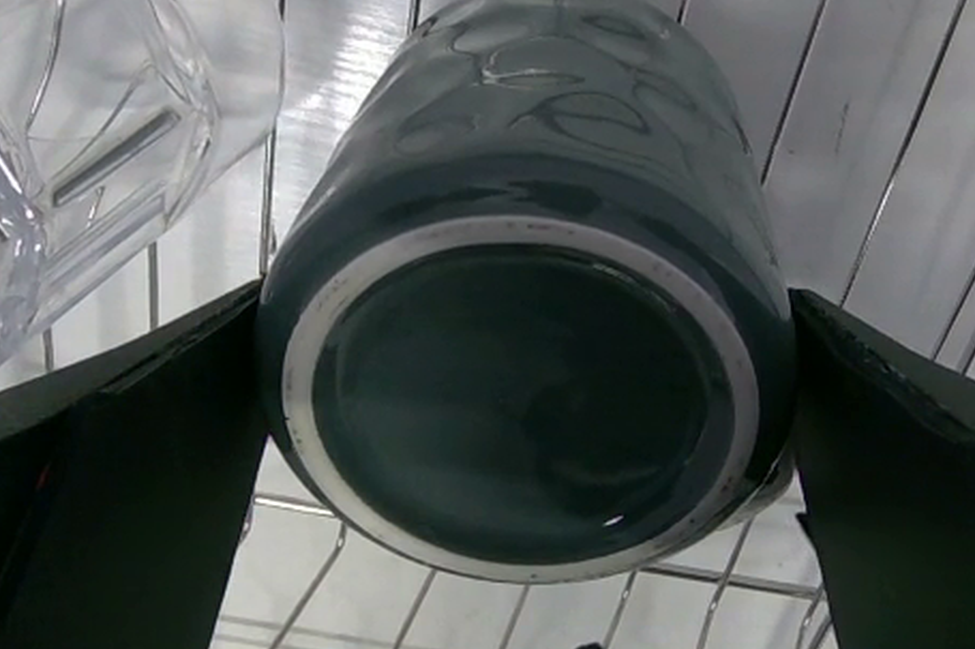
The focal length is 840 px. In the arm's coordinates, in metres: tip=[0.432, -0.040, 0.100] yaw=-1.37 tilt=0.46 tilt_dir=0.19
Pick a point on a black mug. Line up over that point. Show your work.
Black mug: at (526, 328)
Where the gripper would land: (531, 302)
Offset right in the picture ≈ 0.002 m
Offset up in the picture ≈ 0.018 m (measured parallel to the ground, though from here the point appears below the landing spot)
Picture right, in the arm's axes = (cos(yaw), sin(yaw)) = (cos(-1.37), sin(-1.37)) = (0.199, -0.980)
Picture up, in the arm's axes = (-sin(yaw), cos(yaw)) = (0.980, 0.199)
Move = offset right × picture right + offset up × picture up = 0.002 × (0.199, -0.980) + 0.018 × (0.980, 0.199) = (0.018, 0.002) m
Target = tip + move = (0.432, -0.040) + (0.018, 0.002) = (0.450, -0.038) m
Distance to move = √(0.018² + 0.002²) = 0.018 m
Lined up before the move (within 0.02 m)? 0.018 < 0.02, so yes
